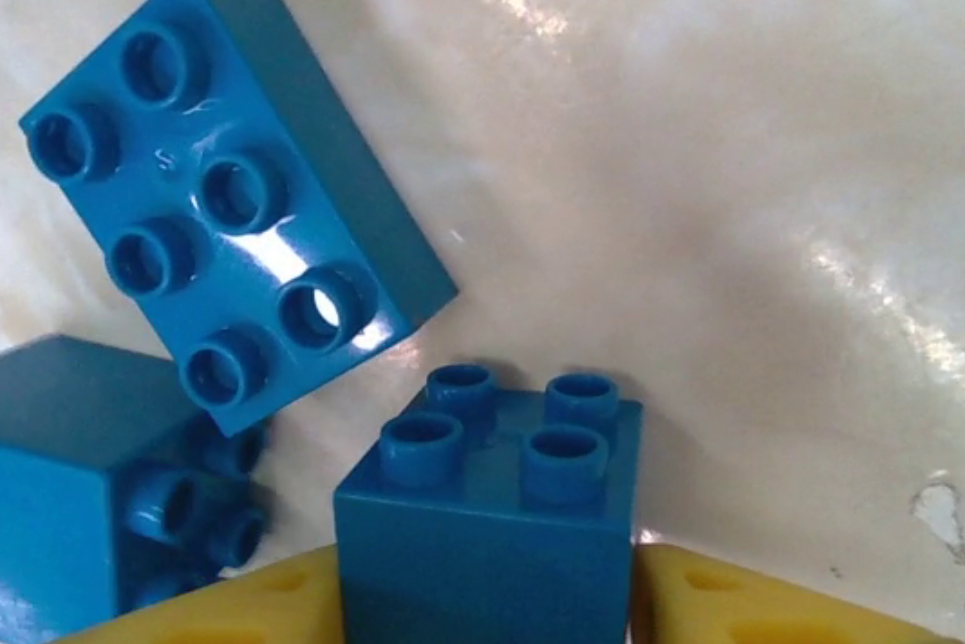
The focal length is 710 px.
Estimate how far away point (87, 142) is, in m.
0.081
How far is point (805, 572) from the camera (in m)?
0.099
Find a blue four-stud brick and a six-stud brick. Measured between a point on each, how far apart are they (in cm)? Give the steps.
Blue four-stud brick: at (494, 576), depth ≈ 7.5 cm
Six-stud brick: at (223, 194), depth ≈ 8.2 cm
Gap in the image plane ≈ 5.2 cm
Depth gap = 8.2 - 7.5 = 0.7 cm
Distance = √(gap in the image plane² + depth gap²) = √(5.2² + 0.7²) = 5.2 cm
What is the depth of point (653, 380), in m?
0.097
